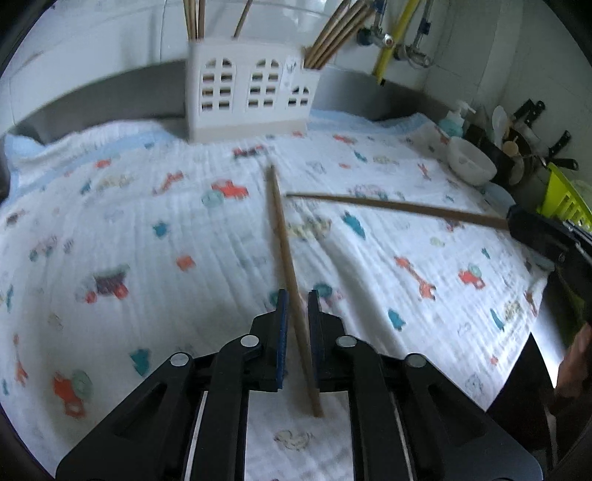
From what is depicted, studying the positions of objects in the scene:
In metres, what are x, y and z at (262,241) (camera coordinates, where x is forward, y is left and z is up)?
(0.179, 0.028, -0.001)

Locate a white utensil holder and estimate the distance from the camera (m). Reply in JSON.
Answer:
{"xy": [249, 88], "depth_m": 0.238}

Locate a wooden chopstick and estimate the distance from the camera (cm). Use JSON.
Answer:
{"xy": [282, 229], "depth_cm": 18.8}

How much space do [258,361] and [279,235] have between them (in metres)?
0.121

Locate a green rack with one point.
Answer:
[562,196]

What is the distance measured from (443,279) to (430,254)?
3.1 centimetres

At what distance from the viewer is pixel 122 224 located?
160mm

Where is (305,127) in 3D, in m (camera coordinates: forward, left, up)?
(0.343, -0.012, 0.183)

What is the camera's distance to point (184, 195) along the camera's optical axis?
197 millimetres

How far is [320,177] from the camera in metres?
0.254

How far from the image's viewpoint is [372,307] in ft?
0.510

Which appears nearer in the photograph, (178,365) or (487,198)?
(178,365)

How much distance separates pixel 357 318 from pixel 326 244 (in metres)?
0.066

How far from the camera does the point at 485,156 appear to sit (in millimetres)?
361

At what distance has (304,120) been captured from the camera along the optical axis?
1.074ft

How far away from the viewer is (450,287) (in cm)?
18.2

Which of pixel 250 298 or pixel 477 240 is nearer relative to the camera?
pixel 250 298

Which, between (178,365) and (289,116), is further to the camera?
(289,116)

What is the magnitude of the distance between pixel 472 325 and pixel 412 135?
1.425ft

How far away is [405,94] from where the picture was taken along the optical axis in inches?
17.96
